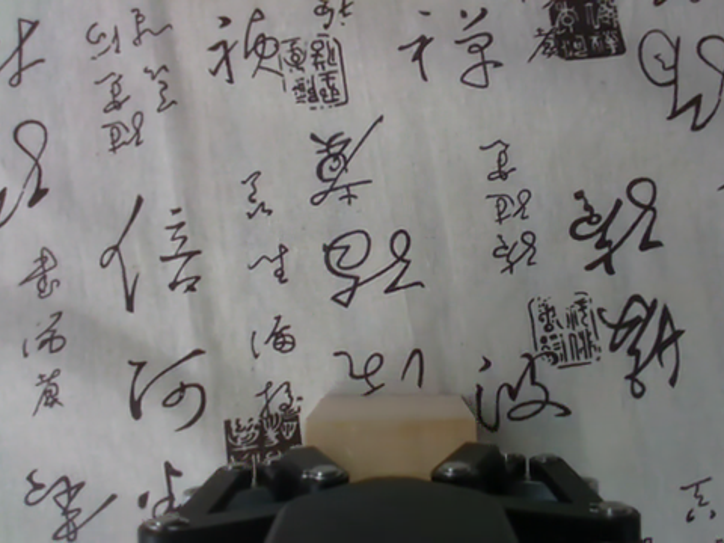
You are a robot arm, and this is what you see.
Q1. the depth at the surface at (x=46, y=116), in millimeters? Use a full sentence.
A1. The surface at (x=46, y=116) lies at roughly 312 mm from the camera.

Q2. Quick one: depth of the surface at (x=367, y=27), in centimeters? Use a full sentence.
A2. Looking through the camera, the surface at (x=367, y=27) is about 30 cm away.

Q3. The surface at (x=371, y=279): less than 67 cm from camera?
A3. yes

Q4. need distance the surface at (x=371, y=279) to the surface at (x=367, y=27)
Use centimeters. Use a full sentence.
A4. Measured in 3D, the distance from the surface at (x=371, y=279) to the surface at (x=367, y=27) is 11 cm.

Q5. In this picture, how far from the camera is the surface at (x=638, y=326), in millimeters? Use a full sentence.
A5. Seen from the camera, the surface at (x=638, y=326) lies at a depth of 289 mm.

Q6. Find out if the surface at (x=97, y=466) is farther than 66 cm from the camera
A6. no

